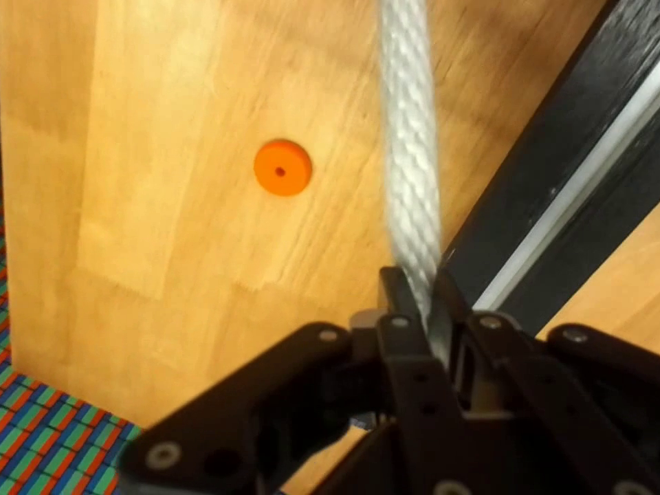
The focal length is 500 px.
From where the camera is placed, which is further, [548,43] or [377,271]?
[377,271]

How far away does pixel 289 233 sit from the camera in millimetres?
364

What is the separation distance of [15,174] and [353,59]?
0.285 metres

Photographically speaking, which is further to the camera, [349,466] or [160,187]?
[160,187]

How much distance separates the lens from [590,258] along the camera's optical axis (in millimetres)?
256

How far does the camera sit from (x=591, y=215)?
0.243 meters

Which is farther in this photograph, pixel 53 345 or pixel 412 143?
pixel 53 345

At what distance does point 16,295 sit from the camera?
1.587 ft

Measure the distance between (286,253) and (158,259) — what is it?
0.113 m

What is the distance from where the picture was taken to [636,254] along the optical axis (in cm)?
30.9

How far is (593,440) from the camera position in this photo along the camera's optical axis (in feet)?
0.259

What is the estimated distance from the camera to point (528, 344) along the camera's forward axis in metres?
0.120

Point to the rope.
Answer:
(410,124)

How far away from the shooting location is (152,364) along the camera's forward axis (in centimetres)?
49.7

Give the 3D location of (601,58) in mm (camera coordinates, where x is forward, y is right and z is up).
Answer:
(207, 110, 77)

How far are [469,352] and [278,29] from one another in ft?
0.742

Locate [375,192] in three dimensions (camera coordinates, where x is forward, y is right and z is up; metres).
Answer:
(0.329, 0.029, 0.036)

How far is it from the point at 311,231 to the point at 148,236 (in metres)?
0.136
